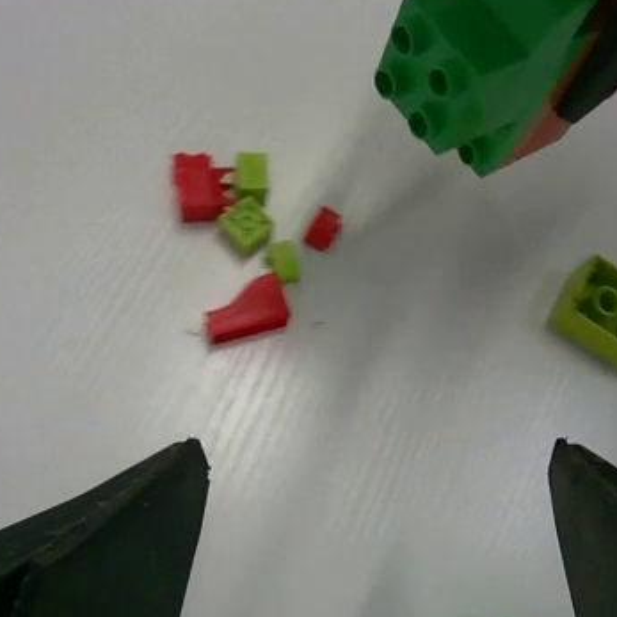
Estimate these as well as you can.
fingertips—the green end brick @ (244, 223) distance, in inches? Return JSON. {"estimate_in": 6.4}
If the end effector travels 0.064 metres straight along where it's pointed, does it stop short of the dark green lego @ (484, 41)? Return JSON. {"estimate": true}
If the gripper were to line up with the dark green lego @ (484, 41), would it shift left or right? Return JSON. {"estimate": "right"}
